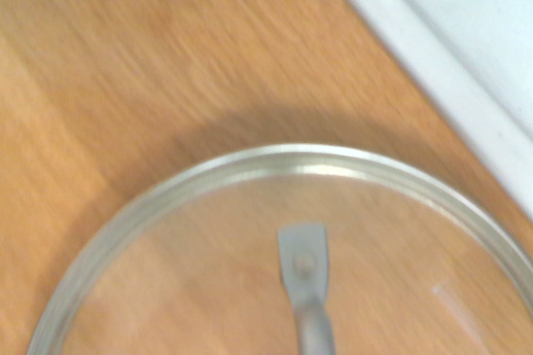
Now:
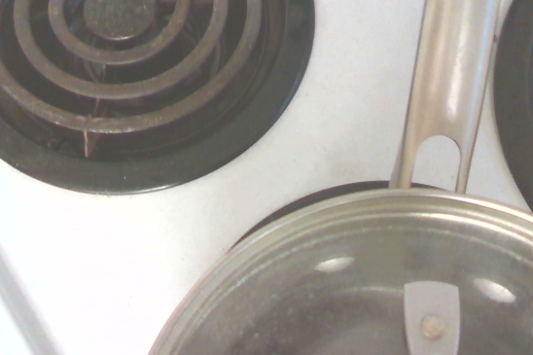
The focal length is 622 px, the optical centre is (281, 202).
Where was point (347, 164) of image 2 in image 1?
out of view
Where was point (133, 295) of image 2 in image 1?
out of view
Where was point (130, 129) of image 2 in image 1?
out of view
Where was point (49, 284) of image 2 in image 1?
[473, 26]
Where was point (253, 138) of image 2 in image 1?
out of view
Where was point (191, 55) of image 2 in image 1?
out of view
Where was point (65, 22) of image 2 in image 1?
out of view
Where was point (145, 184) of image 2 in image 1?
out of view
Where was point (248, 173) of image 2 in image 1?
out of view
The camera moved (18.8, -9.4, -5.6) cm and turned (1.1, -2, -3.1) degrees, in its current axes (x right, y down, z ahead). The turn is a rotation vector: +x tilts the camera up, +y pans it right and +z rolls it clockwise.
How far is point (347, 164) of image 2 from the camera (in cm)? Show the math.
Same point in image 1: out of view, so can't triangulate
Depth by eye ≈ 30.2 cm
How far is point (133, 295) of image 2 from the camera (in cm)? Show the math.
Same point in image 1: out of view, so can't triangulate
Depth by eye ≈ 28.5 cm
